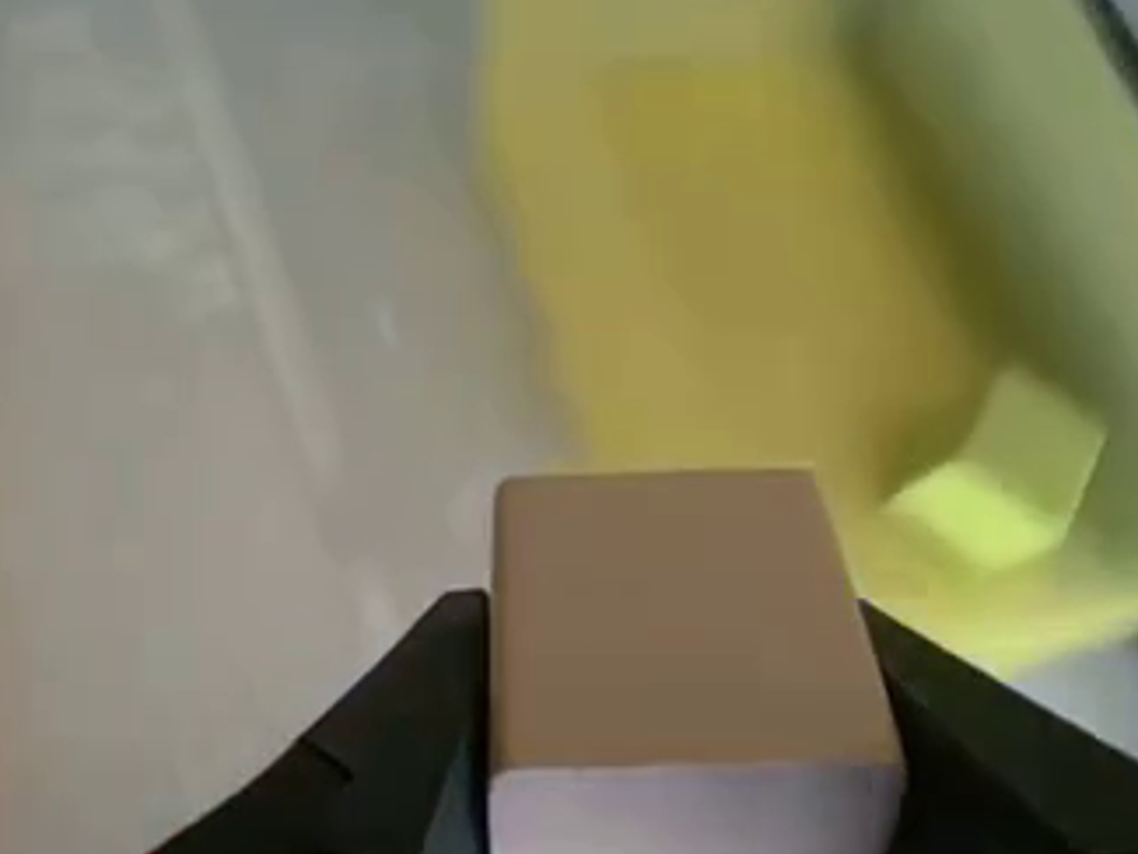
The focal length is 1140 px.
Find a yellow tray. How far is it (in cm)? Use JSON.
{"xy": [880, 281], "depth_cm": 28.3}
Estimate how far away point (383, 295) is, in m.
0.254
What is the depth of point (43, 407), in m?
0.226
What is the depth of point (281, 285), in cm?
24.9
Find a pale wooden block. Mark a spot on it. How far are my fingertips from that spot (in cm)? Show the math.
Where the fingertips would meet: pixel (646, 672), depth ≈ 10.9 cm
Pale wooden block: pixel (695, 782), depth ≈ 7.9 cm
Forward = object depth - fingertip depth = 7.9 - 10.9 = -3.0 cm
Right of the fingertips ≈ 0.0 cm
Down from the fingertips ≈ 0.3 cm
Total distance = √(forward² + right² + down²) = √((-3.0)² + 0.0² + 0.3²) = 3.0 cm
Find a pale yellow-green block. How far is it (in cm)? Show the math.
Position in the image: (992, 502)
Edges: (950, 550), (1074, 408)
Apparent span = √((1074 - 950)² + (550 - 408)²) = 189 px
True span ≈ 4.0 cm
Distance = focal length × true span / apparent span = 1140 × 4.0 / 189 = 24.1 cm
